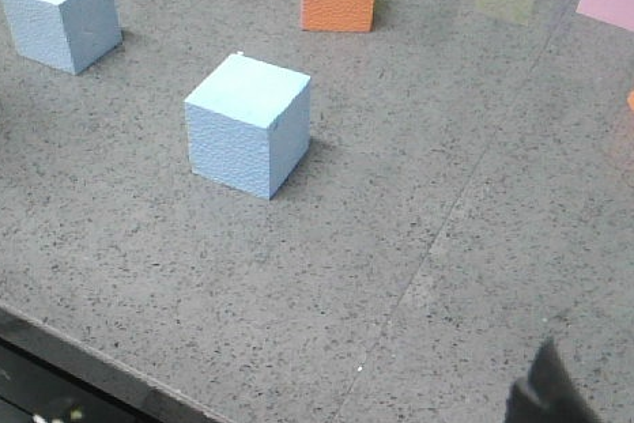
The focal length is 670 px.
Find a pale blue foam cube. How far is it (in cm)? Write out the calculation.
Pixel: (248, 113)
Edges: (228, 184), (265, 63)
Apparent size = √((265 − 228)² + (184 − 63)²) = 127 px
Physical size ≈ 8.2 cm
Depth = focal length × physical size ÷ apparent size = 670 × 8.2 ÷ 127 = 43.3 cm
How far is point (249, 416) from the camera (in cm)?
33.5
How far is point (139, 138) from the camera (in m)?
0.481
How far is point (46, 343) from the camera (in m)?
0.381
